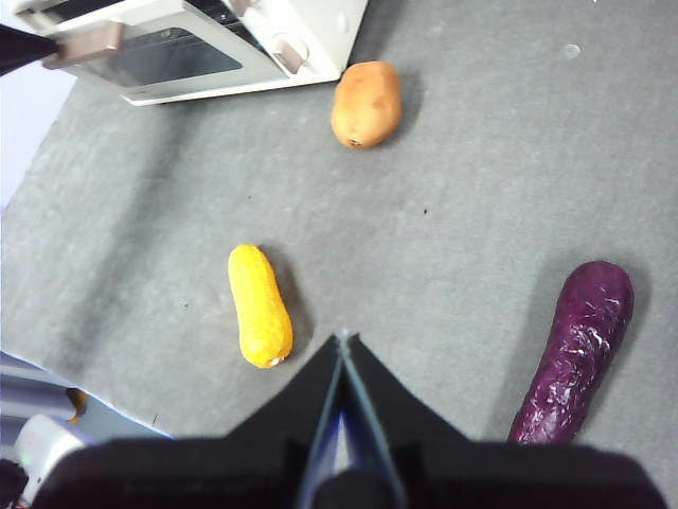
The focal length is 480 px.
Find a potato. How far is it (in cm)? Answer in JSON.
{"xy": [366, 103], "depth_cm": 43.0}
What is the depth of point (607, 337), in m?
0.281
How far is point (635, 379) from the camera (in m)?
0.298
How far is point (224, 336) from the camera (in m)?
0.472
